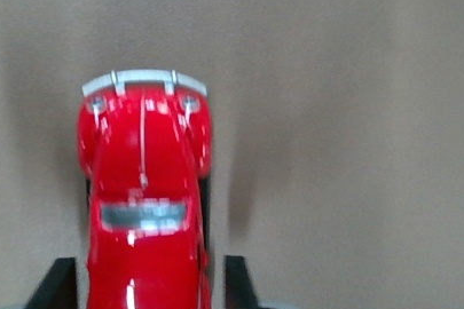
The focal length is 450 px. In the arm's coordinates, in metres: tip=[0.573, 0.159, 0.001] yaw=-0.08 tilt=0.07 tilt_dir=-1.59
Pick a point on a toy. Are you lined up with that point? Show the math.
Toy: pixel (143, 118)
Where the gripper would land: (150, 279)
Offset right in the picture ≈ 0.001 m
Offset up in the picture ≈ 0.065 m
Picture right, in the arm's axes = (cos(yaw), sin(yaw)) = (cos(-0.08), sin(-0.08)) = (0.997, -0.080)
Picture up, in the arm's axes = (-sin(yaw), cos(yaw)) = (0.080, 0.997)
Move = offset right × picture right + offset up × picture up = 0.001 × (0.997, -0.080) + 0.065 × (0.080, 0.997) = (0.006, 0.065) m
Goal = tip + move = (0.573, 0.159) + (0.006, 0.065) = (0.579, 0.224) m
Distance to move = √(0.006² + 0.065²) = 0.065 m
Lined up (within 0.02 m)? 0.065 ≥ 0.02, so no
